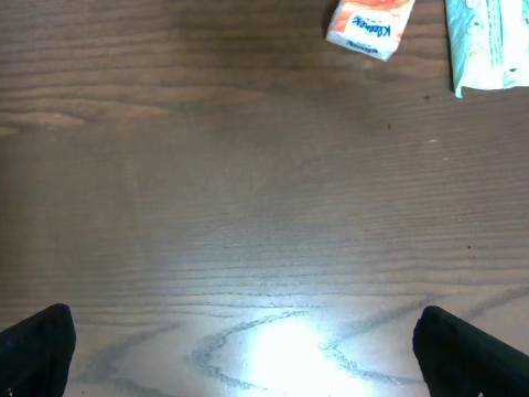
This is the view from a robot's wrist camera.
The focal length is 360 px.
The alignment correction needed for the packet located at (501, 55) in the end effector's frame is 7.8in right and 2.0in up.
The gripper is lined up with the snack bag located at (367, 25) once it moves 3.7in right and 2.8in up.
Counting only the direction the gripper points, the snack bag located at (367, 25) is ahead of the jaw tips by 8.9in.
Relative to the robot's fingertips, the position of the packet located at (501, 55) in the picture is higher.
